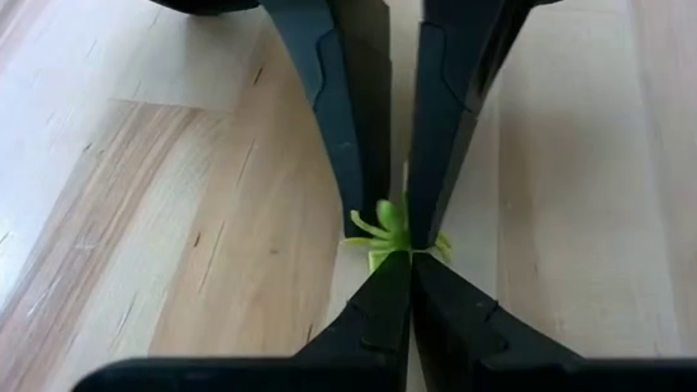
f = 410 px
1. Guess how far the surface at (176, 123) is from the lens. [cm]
13.3 centimeters
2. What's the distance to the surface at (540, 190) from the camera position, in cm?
11.3 centimeters
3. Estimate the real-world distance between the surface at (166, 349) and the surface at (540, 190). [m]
0.108 meters
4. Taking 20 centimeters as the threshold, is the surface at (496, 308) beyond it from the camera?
no
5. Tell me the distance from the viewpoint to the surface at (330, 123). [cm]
9.8 centimeters
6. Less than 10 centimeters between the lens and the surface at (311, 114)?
no
